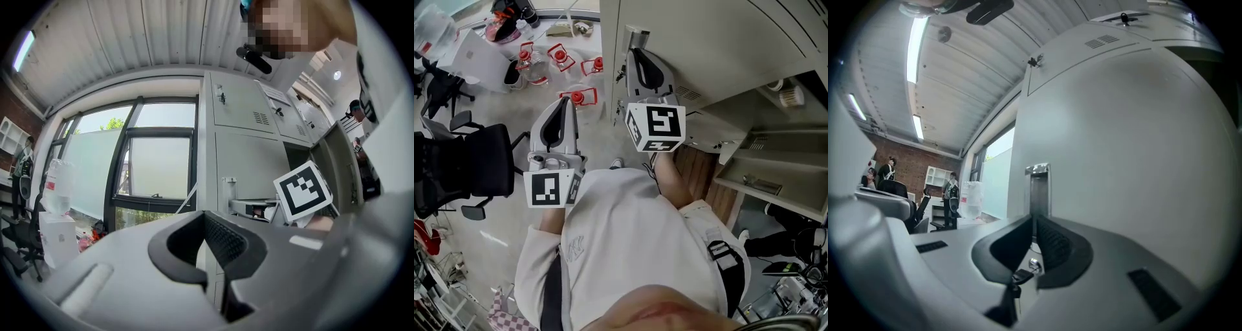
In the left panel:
> Which one is more in the foreground, the spot at pixel (249, 222) or the spot at pixel (143, 89)?
the spot at pixel (249, 222)
> Range to the spot at pixel (148, 100), in cm?
129.2 cm
> How far does the spot at pixel (257, 189) lie from the point of view of this shot, in cm?
26.1 cm
> Estimate the camera's range to the spot at pixel (129, 86). Answer in cm.
100.9 cm
